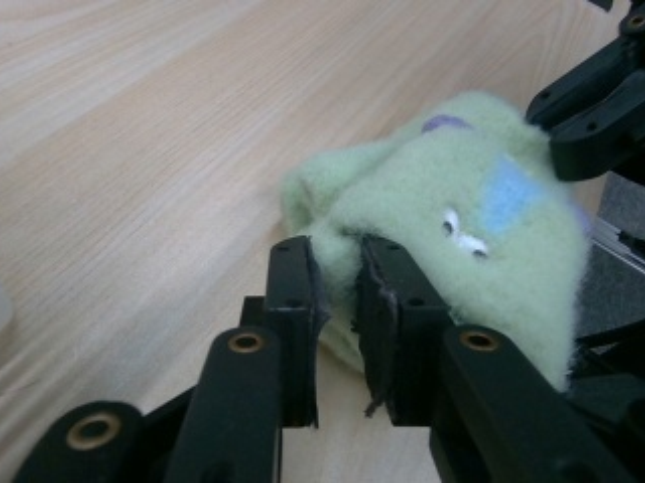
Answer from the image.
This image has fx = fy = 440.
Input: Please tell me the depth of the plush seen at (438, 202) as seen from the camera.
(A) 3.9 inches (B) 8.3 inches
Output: A
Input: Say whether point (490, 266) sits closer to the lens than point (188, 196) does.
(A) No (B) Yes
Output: B
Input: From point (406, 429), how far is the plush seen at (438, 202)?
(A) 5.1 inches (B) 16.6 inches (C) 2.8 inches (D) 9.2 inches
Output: C
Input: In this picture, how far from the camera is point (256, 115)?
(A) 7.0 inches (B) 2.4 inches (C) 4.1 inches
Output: A
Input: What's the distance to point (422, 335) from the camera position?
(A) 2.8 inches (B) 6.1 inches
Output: A
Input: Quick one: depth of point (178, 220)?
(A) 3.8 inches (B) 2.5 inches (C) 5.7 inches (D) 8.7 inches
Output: C
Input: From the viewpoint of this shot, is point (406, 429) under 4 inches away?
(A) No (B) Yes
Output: A
